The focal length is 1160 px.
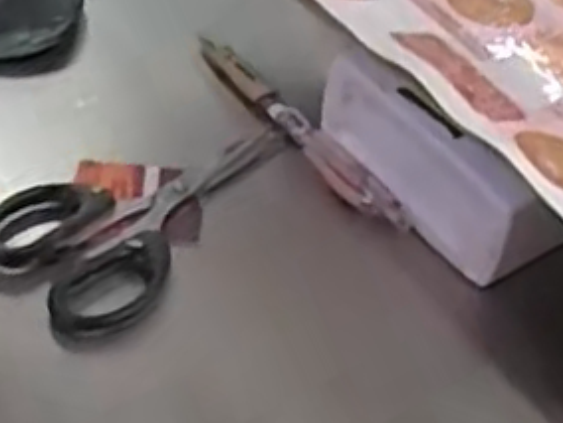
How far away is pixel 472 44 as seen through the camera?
0.478m

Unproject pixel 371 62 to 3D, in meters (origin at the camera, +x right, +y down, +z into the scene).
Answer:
(0.036, -0.059, 0.456)

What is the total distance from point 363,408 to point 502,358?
0.202 ft

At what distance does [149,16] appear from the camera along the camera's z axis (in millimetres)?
561

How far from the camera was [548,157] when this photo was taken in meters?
0.421

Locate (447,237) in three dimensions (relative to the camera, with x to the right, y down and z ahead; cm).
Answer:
(6.4, 1.0, 44.5)

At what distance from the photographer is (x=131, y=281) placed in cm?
43.0

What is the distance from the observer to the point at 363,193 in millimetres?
474

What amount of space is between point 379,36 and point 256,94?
0.250ft

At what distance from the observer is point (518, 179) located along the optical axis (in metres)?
0.415

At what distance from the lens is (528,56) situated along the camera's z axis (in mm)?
474

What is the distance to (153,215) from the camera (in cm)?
45.5

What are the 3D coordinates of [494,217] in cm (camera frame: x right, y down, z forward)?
(7.8, 0.2, 42.3)

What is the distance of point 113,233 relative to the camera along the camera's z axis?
0.446m

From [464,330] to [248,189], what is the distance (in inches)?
4.18
